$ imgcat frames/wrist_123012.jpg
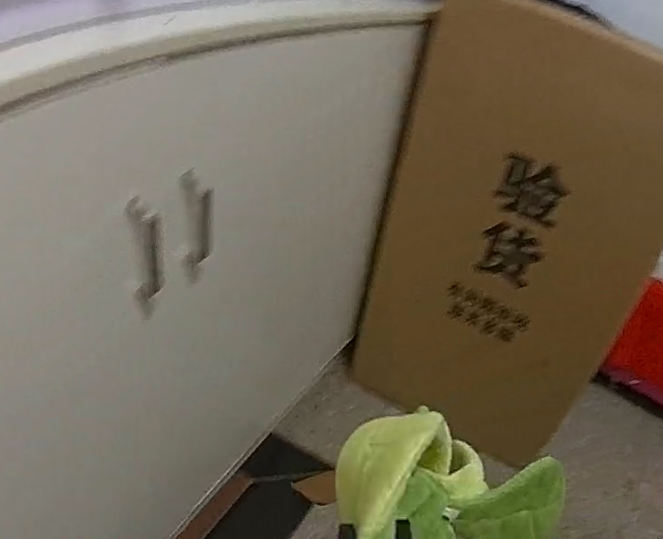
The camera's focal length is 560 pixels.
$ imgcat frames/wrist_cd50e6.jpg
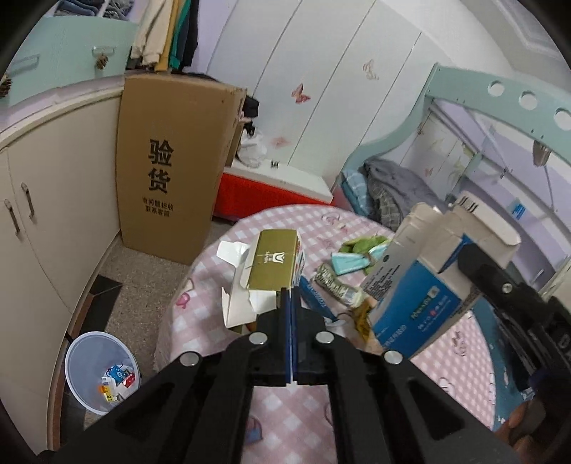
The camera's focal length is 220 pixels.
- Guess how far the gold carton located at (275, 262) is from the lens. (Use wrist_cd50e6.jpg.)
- Approx. 140 millimeters
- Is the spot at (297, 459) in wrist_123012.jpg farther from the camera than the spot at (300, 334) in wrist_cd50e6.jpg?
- Yes
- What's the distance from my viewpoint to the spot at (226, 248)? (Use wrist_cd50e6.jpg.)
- Approx. 161 millimeters
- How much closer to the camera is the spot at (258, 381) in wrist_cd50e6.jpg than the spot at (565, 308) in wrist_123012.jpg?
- 789 millimeters
